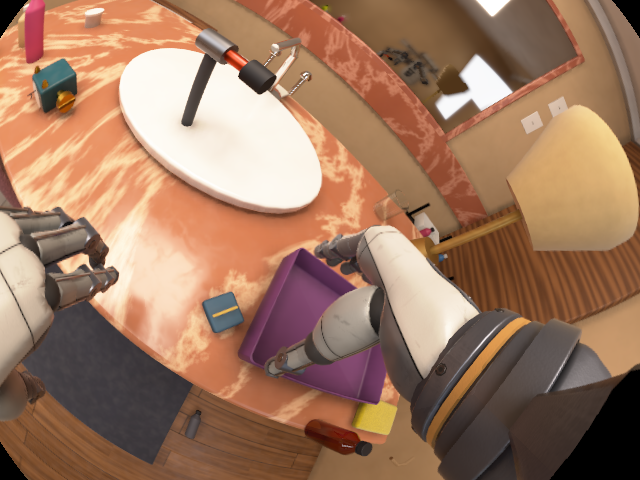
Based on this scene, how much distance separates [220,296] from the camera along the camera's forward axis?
29.8 cm

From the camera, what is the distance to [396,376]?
0.07m

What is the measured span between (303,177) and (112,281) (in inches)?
16.50

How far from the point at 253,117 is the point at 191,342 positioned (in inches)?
18.21

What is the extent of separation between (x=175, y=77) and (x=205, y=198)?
0.32 m

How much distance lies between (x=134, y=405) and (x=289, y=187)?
116.4cm

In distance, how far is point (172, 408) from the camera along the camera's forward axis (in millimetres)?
697

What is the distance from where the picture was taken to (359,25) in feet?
2.66

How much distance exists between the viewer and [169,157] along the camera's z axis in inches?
11.83

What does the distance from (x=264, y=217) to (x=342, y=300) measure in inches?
13.59

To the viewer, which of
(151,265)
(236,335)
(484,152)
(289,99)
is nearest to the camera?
(151,265)

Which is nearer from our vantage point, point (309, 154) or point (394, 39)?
point (309, 154)

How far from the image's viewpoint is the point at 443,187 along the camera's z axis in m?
1.32

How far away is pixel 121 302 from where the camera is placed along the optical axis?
8.62 inches

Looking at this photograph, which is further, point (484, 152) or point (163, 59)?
point (484, 152)

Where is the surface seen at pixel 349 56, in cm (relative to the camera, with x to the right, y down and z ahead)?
(16.2, -100.6, 96.0)

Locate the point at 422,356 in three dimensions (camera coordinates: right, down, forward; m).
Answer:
(0.033, 0.038, 0.062)

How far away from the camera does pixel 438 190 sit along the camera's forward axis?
137.3 centimetres

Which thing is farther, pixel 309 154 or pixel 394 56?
pixel 394 56

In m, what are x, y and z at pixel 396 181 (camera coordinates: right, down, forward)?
(0.520, -0.398, 1.458)

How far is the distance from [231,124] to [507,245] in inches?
57.66

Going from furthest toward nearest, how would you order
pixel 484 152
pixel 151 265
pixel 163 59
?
pixel 484 152
pixel 163 59
pixel 151 265

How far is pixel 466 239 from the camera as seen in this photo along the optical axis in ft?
1.49
